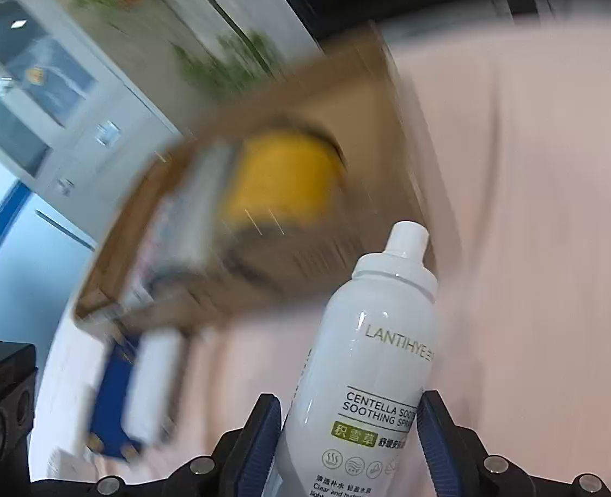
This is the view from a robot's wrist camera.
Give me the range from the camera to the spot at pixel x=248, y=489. 71 millimetres.
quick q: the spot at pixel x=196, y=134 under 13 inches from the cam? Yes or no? No.
